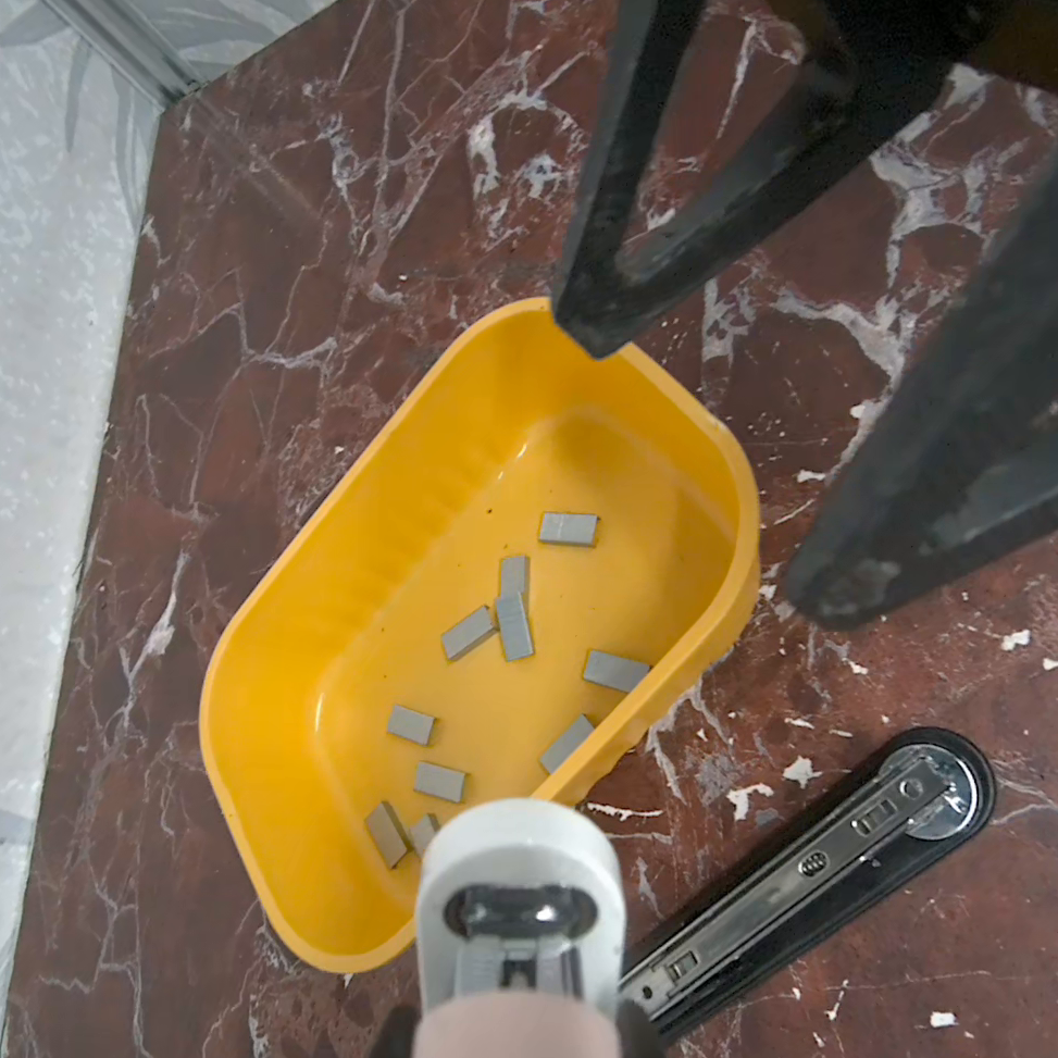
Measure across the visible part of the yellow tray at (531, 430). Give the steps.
Actual size: about 24.4 cm
Edge pixels: (240, 852), (690, 395)
Size in the image = sqrt((690 - 240)^2 + (852 - 395)^2) = 641 px
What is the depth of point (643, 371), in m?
0.260
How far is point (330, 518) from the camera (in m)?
0.328
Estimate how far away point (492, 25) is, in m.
0.443
